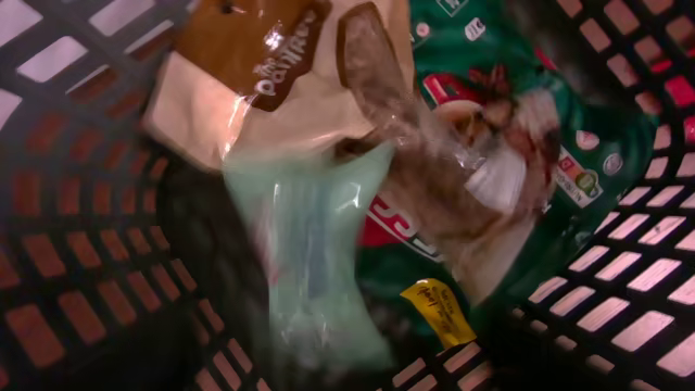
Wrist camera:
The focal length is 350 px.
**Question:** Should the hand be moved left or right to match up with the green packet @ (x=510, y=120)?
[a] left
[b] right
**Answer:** b

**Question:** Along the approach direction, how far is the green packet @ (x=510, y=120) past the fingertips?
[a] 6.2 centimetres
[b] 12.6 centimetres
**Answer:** b

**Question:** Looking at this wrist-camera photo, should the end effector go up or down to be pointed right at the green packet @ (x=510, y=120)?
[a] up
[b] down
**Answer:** a

